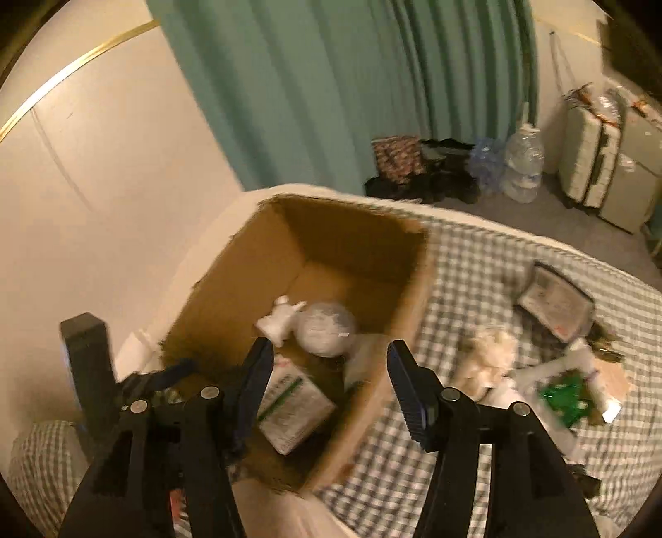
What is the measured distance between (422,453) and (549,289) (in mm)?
256

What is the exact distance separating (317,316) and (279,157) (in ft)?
2.13

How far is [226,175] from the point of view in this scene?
1.817 ft

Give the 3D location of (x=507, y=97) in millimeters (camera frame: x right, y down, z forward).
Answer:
(1175, -1205, 1066)

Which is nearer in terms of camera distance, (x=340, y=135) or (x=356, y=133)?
(x=340, y=135)

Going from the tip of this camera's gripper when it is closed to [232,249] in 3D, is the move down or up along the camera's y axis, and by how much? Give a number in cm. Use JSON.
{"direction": "up", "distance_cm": 7.1}

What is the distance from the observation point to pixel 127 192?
36.4 cm

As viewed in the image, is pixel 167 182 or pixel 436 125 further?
pixel 436 125

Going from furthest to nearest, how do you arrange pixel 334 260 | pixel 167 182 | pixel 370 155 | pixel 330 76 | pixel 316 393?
pixel 370 155 > pixel 330 76 > pixel 167 182 > pixel 334 260 > pixel 316 393

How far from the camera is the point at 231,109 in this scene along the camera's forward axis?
0.58 metres

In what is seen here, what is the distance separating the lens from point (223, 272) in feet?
0.97

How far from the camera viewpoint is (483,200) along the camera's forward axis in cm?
120.6

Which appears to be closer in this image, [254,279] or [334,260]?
[254,279]

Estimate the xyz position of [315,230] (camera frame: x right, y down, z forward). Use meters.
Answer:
(-0.022, -0.064, 0.344)

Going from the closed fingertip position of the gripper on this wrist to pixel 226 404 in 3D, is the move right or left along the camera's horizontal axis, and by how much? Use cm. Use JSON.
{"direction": "left", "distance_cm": 3.5}

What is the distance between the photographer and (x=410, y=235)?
9.60 inches

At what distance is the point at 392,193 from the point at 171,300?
120.8 centimetres

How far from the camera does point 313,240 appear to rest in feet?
1.20

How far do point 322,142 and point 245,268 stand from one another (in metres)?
0.74

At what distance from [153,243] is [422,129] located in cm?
190.5

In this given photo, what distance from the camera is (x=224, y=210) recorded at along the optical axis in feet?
1.91

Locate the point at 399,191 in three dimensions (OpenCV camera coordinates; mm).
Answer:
(377, -475, 1321)

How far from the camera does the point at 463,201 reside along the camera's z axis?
1241mm

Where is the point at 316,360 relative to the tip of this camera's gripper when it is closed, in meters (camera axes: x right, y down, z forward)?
(-0.021, 0.074, 0.197)

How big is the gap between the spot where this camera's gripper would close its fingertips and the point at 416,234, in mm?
155

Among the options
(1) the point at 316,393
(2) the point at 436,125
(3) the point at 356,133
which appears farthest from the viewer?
(2) the point at 436,125

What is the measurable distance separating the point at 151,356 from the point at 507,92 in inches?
85.35
